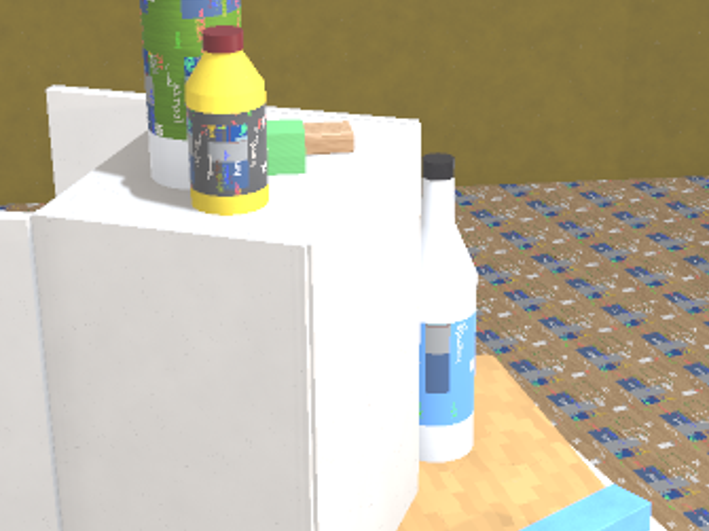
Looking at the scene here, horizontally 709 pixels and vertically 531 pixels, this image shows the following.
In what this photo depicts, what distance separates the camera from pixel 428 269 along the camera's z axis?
4.970 ft

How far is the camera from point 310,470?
121.6 centimetres

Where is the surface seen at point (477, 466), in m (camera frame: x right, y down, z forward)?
(0.119, 0.196, 1.579)

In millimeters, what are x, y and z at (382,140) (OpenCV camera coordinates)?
(23, -104, 1352)

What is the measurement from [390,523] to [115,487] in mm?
286

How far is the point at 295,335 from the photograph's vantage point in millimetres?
1174

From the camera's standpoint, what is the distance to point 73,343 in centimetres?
124.0

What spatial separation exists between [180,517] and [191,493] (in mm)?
25

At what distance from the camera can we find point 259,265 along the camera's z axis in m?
1.161

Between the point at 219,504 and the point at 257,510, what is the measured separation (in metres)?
0.032

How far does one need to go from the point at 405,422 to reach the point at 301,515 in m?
0.247

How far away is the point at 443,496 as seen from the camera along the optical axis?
5.017ft

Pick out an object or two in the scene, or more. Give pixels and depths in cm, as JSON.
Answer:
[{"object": "bottle", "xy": [227, 127], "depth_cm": 117.4}]

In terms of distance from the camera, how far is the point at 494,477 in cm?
156.1

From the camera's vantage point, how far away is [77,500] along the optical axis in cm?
129.8
